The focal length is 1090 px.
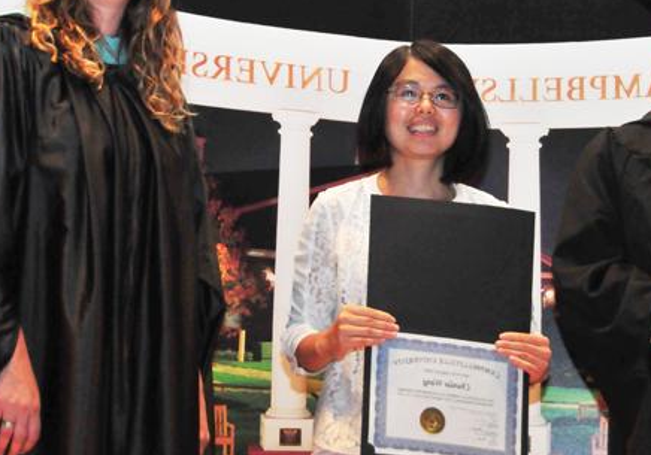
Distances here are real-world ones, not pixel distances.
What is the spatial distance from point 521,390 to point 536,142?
1.58 meters

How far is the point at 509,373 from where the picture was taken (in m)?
2.77

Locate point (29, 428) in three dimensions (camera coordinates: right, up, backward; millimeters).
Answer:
(-615, -418, -2299)

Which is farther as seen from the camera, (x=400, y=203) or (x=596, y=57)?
(x=596, y=57)

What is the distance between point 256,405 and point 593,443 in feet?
4.10

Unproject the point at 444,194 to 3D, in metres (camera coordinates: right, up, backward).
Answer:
(0.34, 0.09, -3.15)

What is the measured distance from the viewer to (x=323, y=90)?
13.6ft

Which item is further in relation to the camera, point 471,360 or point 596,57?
point 596,57

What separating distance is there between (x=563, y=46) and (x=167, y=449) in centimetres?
242

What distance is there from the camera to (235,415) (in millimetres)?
4060

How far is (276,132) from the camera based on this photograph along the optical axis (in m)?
4.11

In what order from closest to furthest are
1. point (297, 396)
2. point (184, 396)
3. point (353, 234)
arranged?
point (184, 396) < point (353, 234) < point (297, 396)

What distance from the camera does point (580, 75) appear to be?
13.5ft

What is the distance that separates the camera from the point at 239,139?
4075 mm

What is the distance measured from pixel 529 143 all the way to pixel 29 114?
2.23 metres

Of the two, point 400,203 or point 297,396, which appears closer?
point 400,203

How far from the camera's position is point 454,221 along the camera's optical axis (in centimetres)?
286

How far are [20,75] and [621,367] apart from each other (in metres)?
1.64

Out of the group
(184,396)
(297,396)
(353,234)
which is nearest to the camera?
(184,396)

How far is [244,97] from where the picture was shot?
410 cm

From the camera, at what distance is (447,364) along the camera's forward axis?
2.77 m

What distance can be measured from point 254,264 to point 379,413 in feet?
4.72

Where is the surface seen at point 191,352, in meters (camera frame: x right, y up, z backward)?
(-0.31, -0.29, -2.56)
